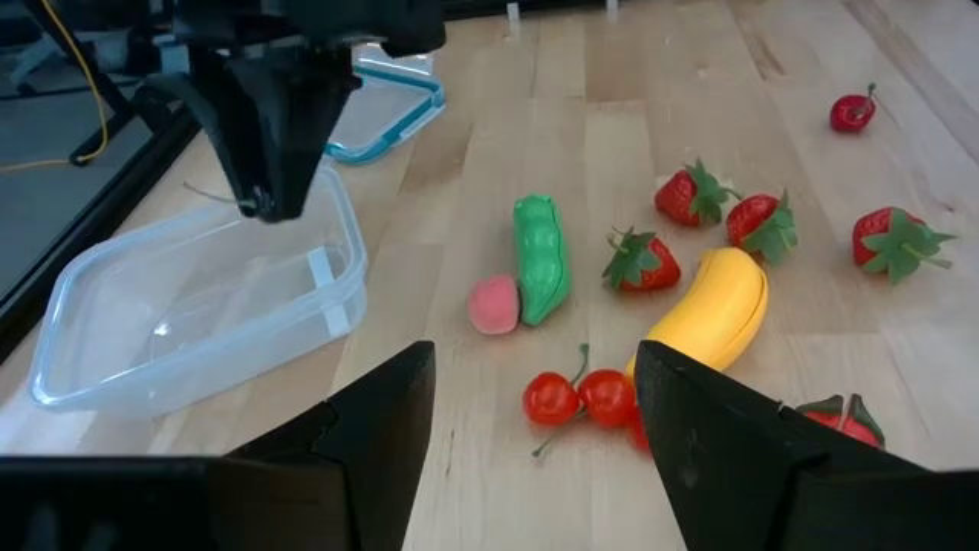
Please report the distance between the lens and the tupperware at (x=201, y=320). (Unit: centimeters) 31.9 cm, roughly.
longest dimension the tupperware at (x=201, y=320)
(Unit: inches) About 6.9 in.
